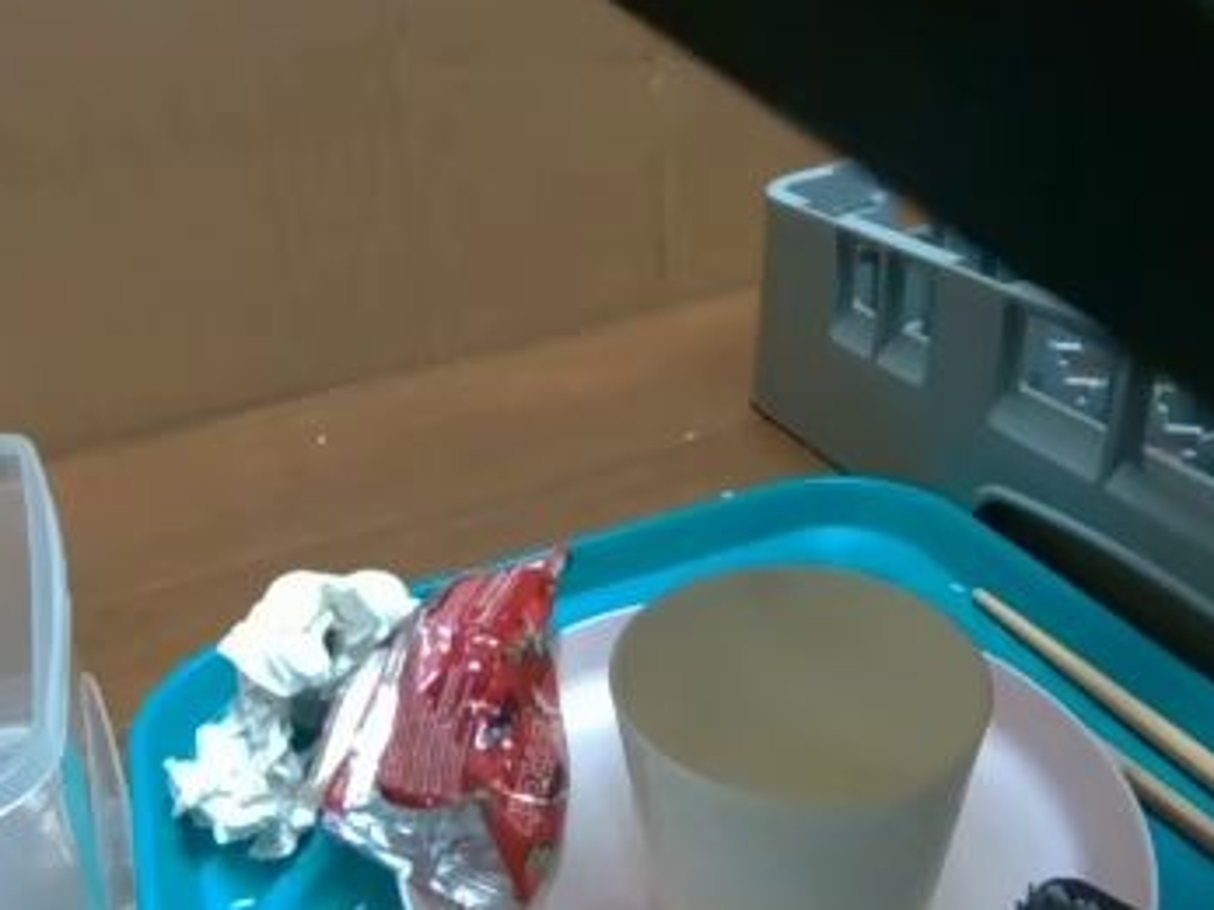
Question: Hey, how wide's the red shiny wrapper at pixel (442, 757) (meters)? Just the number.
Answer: 0.064

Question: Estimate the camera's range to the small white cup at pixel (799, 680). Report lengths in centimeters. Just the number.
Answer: 23.1

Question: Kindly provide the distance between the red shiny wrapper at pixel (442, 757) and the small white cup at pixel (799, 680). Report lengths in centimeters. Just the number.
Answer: 10.3

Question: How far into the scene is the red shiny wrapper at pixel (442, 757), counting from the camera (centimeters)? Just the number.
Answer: 29.7

